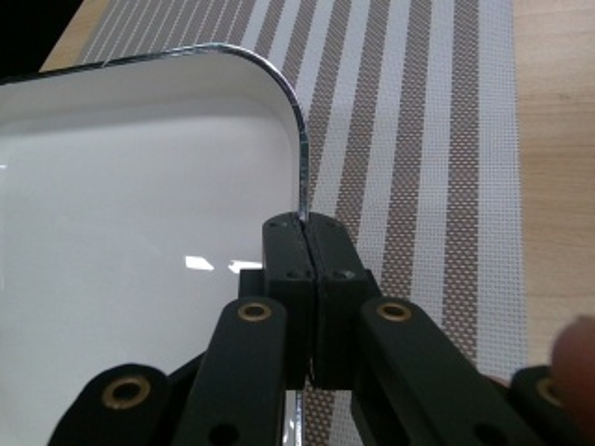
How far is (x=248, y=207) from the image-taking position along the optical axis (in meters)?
0.13

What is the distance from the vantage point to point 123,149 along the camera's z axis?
15.2cm

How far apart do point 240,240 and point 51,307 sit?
81mm

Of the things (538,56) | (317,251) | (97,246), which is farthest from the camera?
(538,56)

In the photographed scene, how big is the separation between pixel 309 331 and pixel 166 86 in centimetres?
9.9

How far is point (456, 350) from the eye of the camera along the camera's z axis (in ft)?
0.20

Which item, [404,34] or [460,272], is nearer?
[460,272]

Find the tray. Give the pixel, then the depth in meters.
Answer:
[116, 223], 0.145 meters

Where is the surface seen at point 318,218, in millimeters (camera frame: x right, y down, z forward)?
(5, -1, 100)

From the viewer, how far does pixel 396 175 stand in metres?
0.18

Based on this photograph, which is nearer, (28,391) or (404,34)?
(28,391)

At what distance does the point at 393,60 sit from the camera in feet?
0.70

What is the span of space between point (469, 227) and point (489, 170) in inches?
1.09

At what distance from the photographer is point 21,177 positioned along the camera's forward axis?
0.521 feet

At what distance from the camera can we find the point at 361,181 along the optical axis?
7.26 inches

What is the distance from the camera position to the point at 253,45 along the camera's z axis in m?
0.25

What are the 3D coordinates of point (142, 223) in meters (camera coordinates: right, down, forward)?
(-0.056, 0.000, 0.142)

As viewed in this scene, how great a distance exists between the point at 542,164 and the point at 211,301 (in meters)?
0.14
